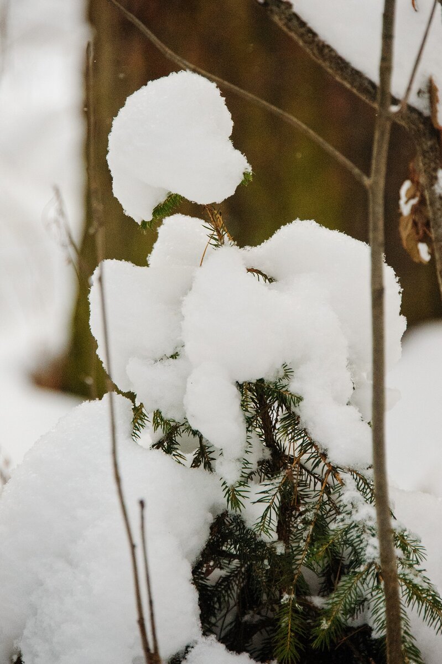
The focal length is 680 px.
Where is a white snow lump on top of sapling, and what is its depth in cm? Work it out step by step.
Location: (249, 331)
Edges: (93, 310), (398, 352)
Apparent size = √((398 − 93)² + (352 − 310)²) = 308 px
True size ≈ 26.9 cm
Depth = focal length × true size ÷ apparent size = 680 × 26.9 ÷ 308 = 59.4 cm
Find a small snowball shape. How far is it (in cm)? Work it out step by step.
Location: (173, 145)
Edges: (125, 212), (216, 87)
Apparent size = √((216 − 125)² + (212 − 87)²) = 155 px
True size ≈ 12.9 cm
Depth = focal length × true size ÷ apparent size = 680 × 12.9 ÷ 155 = 56.6 cm
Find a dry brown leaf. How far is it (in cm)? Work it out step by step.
Location: (415, 219)
Edges: (412, 161), (416, 262)
Apparent size = √((416 − 412)² + (262 − 161)²) = 101 px
True size ≈ 11.0 cm
Depth = focal length × true size ÷ apparent size = 680 × 11.0 ÷ 101 = 74.1 cm
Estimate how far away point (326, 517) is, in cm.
58.4
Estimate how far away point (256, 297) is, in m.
0.575
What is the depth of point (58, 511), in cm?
60.8
